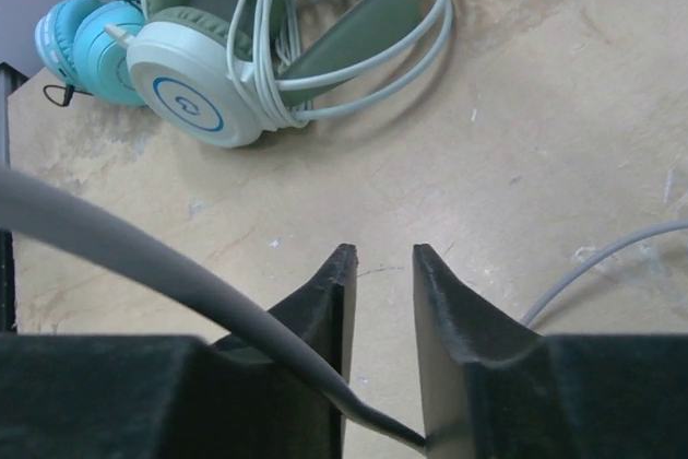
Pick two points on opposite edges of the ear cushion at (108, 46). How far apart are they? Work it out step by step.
True span ≈ 7.6 cm
Edges: (108, 4), (108, 101)
Span in pixels = 101 − 4 = 97 px
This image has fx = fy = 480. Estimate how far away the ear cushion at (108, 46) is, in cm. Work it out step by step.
Distance = focal length × true span / span in pixels = 480 × 7.6 / 97 = 37.6 cm
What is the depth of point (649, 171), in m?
0.240
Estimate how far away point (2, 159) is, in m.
0.491
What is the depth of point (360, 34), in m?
0.302
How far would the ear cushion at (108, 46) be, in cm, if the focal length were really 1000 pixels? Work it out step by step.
Distance = focal length × true span / span in pixels = 1000 × 7.6 / 97 = 78.4 cm
